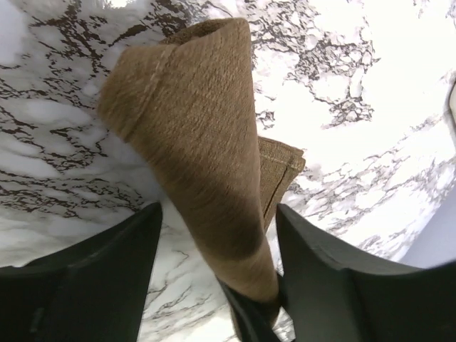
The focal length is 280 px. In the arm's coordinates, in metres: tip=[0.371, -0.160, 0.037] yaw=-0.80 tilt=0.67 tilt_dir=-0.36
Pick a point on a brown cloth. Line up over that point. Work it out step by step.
Brown cloth: at (176, 99)
Where the gripper would land: (218, 209)
Error right in the image ≈ -0.021 m
Error up in the image ≈ 0.068 m
Image right, in the arm's axes = (cos(yaw), sin(yaw)) = (cos(-0.80), sin(-0.80)) = (0.697, -0.717)
Image up, in the arm's axes = (-sin(yaw), cos(yaw)) = (0.717, 0.697)
Move = error right × image right + error up × image up = -0.021 × (0.697, -0.717) + 0.068 × (0.717, 0.697) = (0.034, 0.062) m
Goal = tip + move = (0.371, -0.160) + (0.034, 0.062) = (0.405, -0.098) m
Length of the move = √(0.034² + 0.062²) = 0.071 m
Already lined up (within 0.02 m)? 0.071 ≥ 0.02, so no
